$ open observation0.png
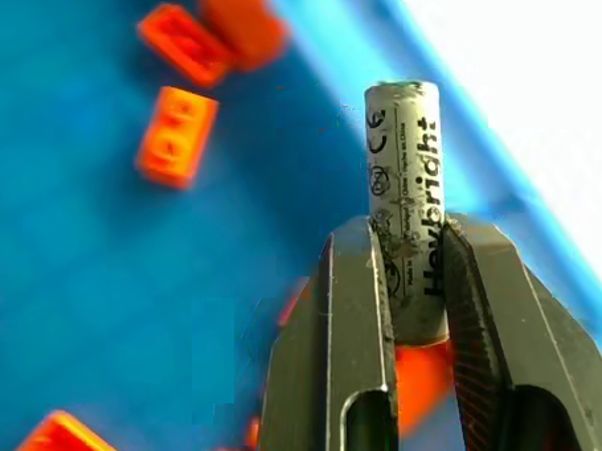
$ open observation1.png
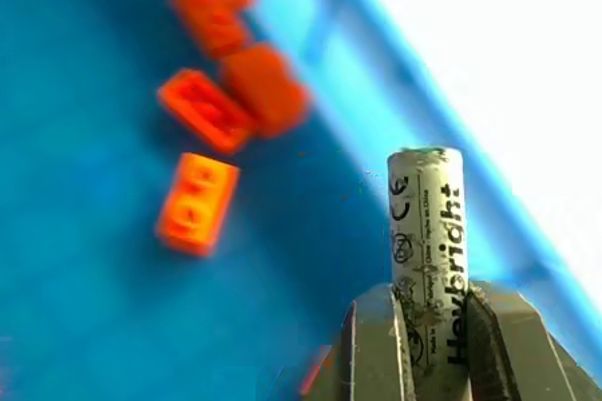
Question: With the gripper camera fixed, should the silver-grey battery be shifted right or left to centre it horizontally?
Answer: left

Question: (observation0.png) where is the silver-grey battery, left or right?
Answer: right

